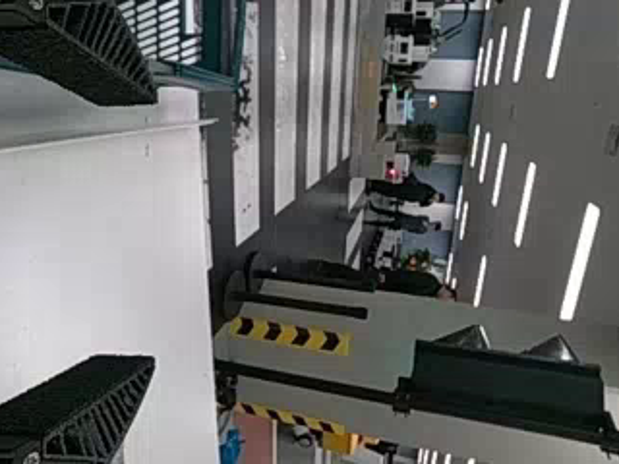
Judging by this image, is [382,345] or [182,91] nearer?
[182,91]

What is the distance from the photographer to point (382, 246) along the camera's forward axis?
10779 mm

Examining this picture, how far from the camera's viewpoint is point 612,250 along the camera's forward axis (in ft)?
10.973

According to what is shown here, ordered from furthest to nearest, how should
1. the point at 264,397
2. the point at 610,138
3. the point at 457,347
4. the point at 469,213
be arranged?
the point at 469,213, the point at 610,138, the point at 264,397, the point at 457,347

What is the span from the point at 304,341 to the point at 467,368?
3.756 feet

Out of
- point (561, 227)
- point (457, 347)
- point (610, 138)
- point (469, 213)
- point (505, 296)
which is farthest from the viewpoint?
point (469, 213)

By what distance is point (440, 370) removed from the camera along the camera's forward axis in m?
1.733

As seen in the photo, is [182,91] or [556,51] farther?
[556,51]

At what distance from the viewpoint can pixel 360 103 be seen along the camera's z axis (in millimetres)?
6694

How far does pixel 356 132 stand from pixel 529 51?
10.805 feet

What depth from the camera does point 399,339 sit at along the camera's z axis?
2659 mm

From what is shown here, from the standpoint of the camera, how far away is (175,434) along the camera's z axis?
2.358 ft

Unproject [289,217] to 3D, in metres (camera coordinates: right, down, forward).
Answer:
(-0.183, -0.131, 3.842)

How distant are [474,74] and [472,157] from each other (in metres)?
2.849

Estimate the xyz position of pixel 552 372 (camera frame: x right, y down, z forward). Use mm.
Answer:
(960, 556, 1634)

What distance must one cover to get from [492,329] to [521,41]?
6.964 m

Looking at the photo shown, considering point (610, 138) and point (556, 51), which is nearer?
point (610, 138)

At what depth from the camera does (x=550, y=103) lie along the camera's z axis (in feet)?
17.994

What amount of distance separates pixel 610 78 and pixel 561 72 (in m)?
1.591

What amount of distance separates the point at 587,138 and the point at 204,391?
4660mm

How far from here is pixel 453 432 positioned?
100.62 inches

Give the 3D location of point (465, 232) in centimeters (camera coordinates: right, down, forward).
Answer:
(424.2, 3.0, 1135.0)

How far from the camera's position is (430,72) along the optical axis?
42.513ft
